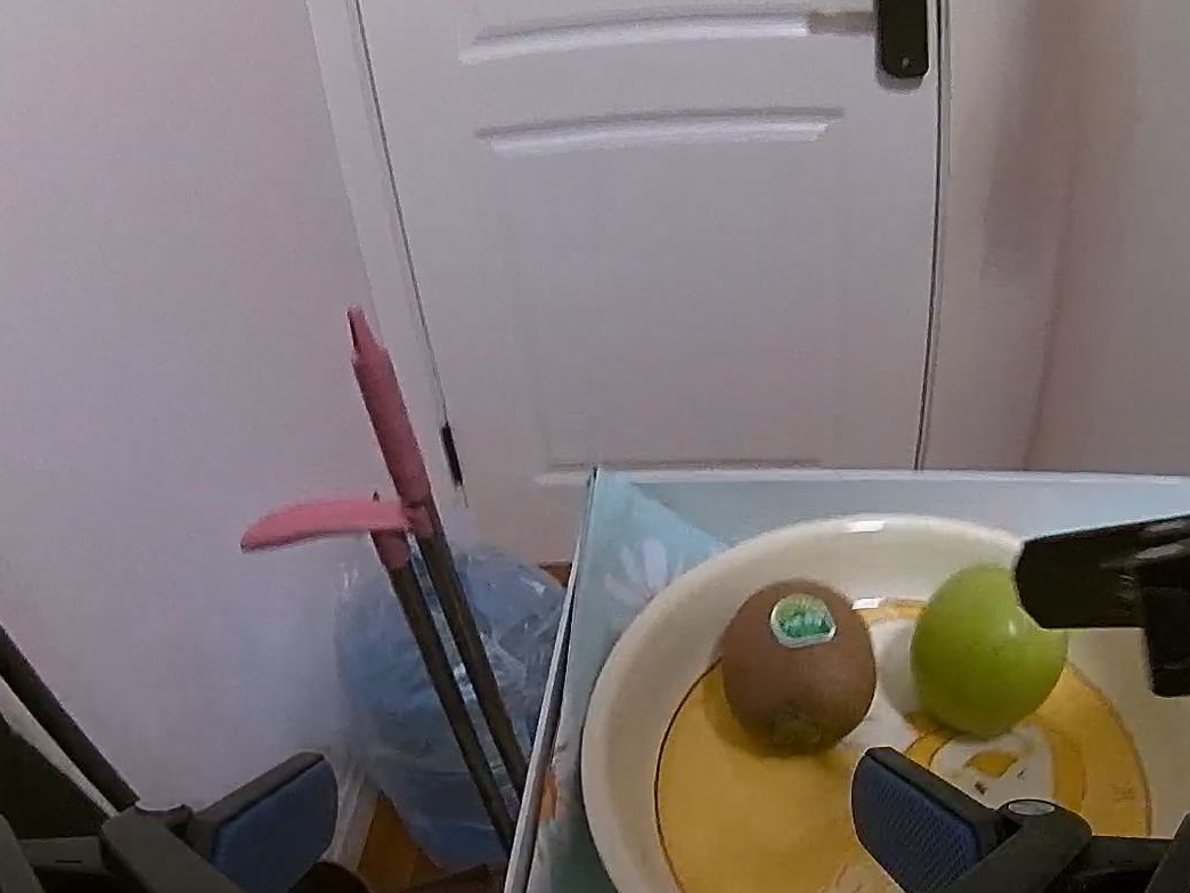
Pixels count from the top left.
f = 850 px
is the kiwi at [798, 671] over 11 cm wide
Yes or no?
No
What's the camera depth reading for the kiwi at [798, 671], in centimeters?
The photo places the kiwi at [798, 671] at a depth of 24.8 cm.
